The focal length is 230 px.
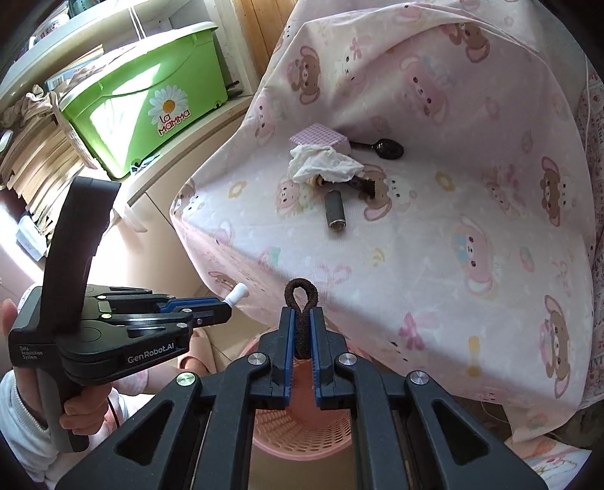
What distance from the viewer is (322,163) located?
0.772ft

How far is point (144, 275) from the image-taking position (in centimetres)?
49.2

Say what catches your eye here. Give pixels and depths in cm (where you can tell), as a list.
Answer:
- green storage tub (151, 91): 34.5 cm
- dark brown hair tie (301, 292)
- black spoon (385, 148): 26.9 cm

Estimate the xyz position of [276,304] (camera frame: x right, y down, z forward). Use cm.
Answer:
(-4.9, 9.7, 43.9)

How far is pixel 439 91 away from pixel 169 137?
22.60 inches

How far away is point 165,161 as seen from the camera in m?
0.43

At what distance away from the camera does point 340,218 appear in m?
0.21

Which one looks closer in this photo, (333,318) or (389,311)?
(389,311)

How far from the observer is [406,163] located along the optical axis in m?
0.26

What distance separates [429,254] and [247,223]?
188 mm

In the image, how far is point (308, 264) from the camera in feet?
0.67

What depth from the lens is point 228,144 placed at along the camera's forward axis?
0.29 metres

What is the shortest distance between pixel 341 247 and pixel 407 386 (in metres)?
0.15

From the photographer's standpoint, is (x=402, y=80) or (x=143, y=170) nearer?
(x=402, y=80)

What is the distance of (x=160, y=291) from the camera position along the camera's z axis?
554 millimetres

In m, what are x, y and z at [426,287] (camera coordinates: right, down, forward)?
(0.100, 0.027, 0.166)

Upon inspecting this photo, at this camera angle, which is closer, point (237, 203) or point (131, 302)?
point (131, 302)

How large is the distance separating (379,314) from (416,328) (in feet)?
0.10
